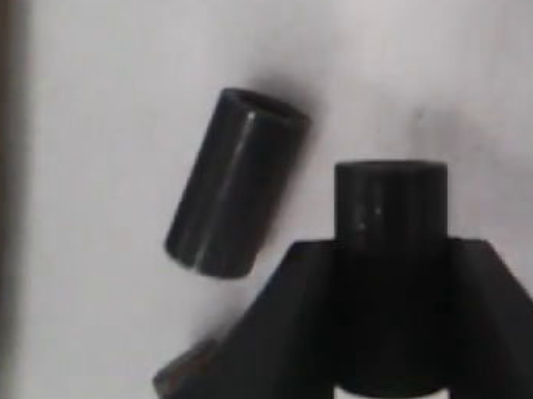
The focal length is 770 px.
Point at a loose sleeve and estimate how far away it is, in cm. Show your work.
Pixel: (236, 185)
Edges: (203, 275), (270, 96)
Size in the image = √((270 − 203)² + (275 − 96)²) = 191 px
Actual size ≈ 3.4 cm
Distance = focal length × actual size ÷ size in the image = 770 × 3.4 ÷ 191 = 13.7 cm
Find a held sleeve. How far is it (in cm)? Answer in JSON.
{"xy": [389, 222], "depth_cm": 10.8}
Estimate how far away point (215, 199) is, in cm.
13.4
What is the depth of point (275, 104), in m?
0.140
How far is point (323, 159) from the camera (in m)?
0.141
